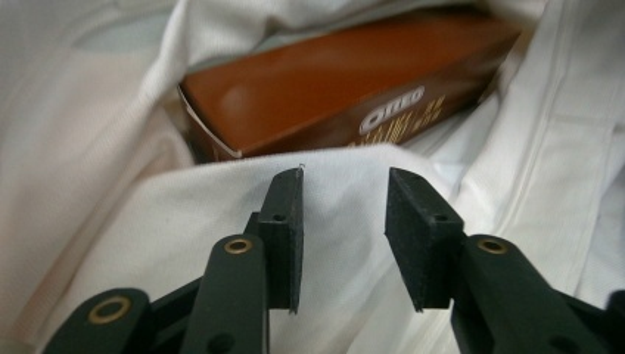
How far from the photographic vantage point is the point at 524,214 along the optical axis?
0.150 meters

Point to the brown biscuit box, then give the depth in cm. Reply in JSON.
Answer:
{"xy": [347, 81], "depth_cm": 13.1}

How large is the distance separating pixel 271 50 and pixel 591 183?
166 mm

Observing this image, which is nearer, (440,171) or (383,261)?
(383,261)

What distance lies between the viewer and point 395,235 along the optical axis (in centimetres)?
9.1

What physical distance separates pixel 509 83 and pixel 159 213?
7.91 inches

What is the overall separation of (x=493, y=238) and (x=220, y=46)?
12.0 centimetres

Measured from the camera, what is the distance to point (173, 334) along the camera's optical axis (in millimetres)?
60

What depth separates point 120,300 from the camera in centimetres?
5.6

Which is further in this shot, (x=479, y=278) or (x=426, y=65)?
(x=426, y=65)

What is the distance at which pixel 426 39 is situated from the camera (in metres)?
0.162

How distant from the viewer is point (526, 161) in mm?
163

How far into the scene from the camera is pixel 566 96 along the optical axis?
178mm

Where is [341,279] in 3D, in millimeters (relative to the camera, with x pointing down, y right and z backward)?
(37, 10, -115)

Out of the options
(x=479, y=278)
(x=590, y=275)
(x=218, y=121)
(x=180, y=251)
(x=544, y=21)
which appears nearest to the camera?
(x=479, y=278)

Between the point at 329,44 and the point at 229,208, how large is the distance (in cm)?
9.5

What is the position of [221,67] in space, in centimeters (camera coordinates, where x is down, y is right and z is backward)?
(-4.4, -3.7, -12.8)

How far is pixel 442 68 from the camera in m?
0.150
